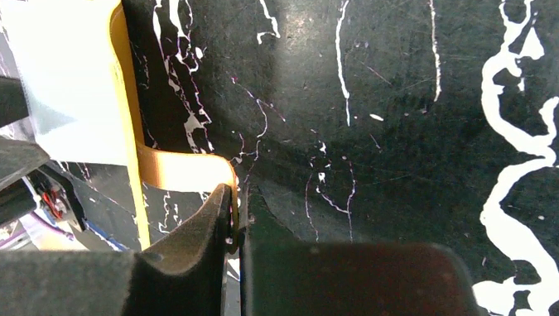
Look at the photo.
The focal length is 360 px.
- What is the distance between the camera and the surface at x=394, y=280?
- 0.033 metres
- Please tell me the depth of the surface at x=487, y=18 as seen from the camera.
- 0.088 metres
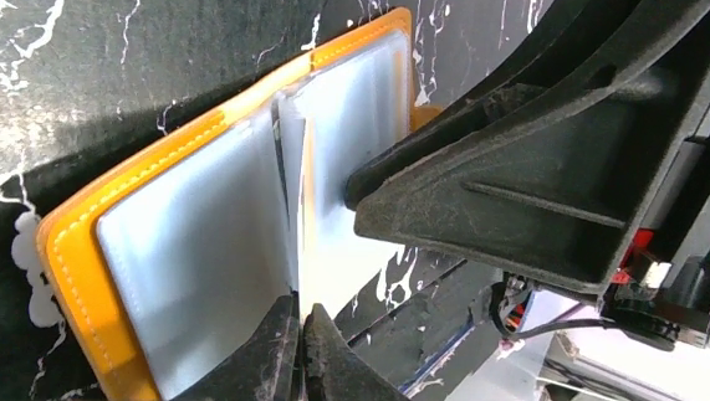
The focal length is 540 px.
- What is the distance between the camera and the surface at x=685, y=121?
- 0.149 metres
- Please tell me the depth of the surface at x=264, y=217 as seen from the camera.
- 0.159 metres
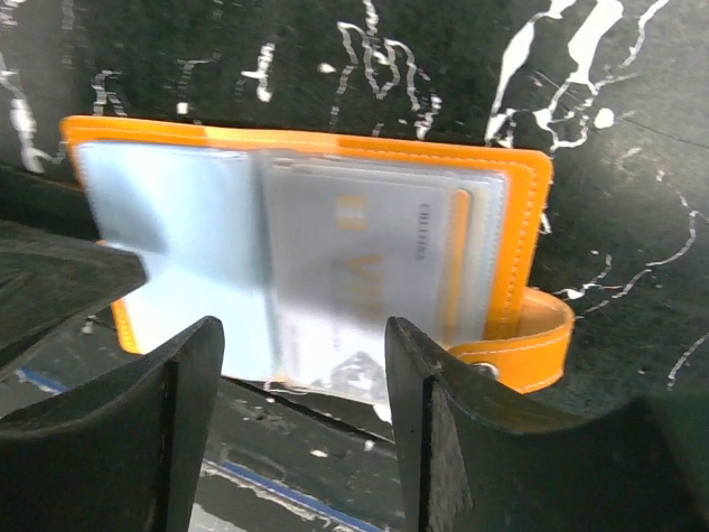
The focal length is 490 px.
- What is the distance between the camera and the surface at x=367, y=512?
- 0.242 metres
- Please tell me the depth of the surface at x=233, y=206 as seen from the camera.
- 0.154 metres
